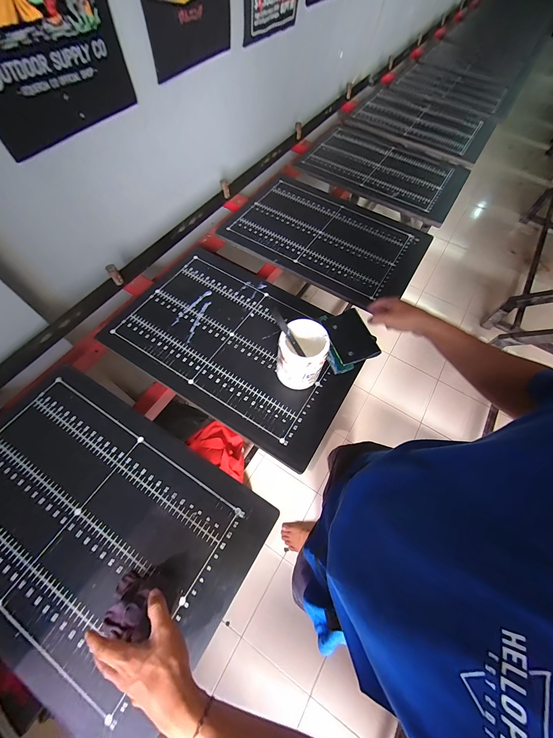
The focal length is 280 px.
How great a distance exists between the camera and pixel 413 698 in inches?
8.43

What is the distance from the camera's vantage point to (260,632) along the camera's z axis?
1158mm

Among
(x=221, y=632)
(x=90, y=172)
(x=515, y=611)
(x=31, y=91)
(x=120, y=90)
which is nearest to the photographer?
(x=515, y=611)

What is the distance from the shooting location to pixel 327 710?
41.04 inches

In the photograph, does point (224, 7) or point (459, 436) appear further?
point (459, 436)

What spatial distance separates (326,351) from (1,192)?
2.630 ft

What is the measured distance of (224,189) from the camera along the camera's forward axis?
983mm

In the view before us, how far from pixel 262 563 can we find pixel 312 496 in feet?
1.182

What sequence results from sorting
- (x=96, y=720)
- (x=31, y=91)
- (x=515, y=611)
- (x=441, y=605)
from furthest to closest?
1. (x=31, y=91)
2. (x=96, y=720)
3. (x=441, y=605)
4. (x=515, y=611)

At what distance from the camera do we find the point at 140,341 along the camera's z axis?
2.348ft

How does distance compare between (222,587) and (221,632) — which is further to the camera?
(221,632)

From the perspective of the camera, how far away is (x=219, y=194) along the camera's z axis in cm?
98.5

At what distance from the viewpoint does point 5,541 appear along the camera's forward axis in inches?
20.01

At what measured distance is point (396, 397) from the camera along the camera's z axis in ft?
5.724

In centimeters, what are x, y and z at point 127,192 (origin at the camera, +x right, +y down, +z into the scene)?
(-43.9, -51.9, 83.5)

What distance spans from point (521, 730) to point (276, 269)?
901 millimetres

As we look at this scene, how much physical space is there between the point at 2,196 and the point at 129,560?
0.818 metres

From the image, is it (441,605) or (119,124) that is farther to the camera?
(119,124)

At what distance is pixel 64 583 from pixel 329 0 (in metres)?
1.969

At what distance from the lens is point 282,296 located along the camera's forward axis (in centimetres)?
80.1

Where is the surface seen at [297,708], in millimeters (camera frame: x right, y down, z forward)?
(77, 1245, 1044)

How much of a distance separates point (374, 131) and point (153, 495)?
1.639 m

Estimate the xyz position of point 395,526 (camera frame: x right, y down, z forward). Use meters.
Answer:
(0.131, 0.174, 0.314)
